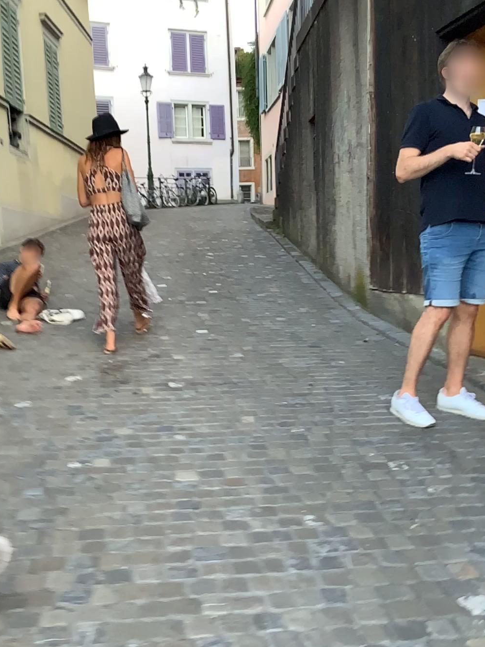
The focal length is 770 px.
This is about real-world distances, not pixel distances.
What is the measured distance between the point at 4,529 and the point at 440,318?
2397 mm

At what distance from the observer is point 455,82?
3.99m

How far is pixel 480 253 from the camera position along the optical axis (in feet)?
13.2

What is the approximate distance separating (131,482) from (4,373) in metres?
1.65

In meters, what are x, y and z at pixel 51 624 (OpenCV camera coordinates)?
(-0.55, 0.86, 2.17)

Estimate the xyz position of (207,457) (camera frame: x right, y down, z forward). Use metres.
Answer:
(-0.16, 0.60, 3.48)

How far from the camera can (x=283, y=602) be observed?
7.57ft

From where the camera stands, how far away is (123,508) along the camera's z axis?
2.95m

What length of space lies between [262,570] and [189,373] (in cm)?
229

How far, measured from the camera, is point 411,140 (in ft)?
13.1

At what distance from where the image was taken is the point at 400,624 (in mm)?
2206

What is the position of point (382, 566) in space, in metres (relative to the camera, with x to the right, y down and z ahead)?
(0.45, 0.79, 2.53)

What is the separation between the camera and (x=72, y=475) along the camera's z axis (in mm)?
3267

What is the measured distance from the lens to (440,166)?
3.89 meters

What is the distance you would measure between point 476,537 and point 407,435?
106 cm

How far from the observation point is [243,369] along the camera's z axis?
15.7 ft
